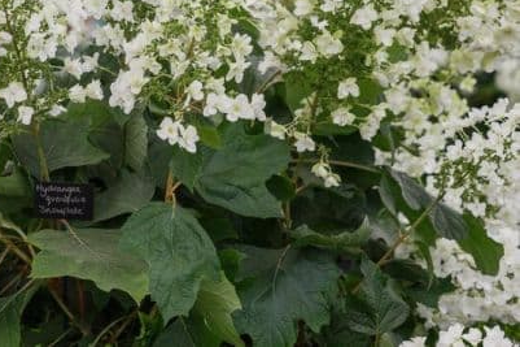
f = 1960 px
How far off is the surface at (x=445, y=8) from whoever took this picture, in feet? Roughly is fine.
9ft.
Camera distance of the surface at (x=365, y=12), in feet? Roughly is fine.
8ft.
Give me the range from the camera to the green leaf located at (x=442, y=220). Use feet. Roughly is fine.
9ft.
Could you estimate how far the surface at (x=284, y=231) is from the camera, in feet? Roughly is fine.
9ft.
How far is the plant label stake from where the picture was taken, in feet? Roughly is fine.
9ft.
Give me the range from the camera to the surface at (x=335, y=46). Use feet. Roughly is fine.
8ft.
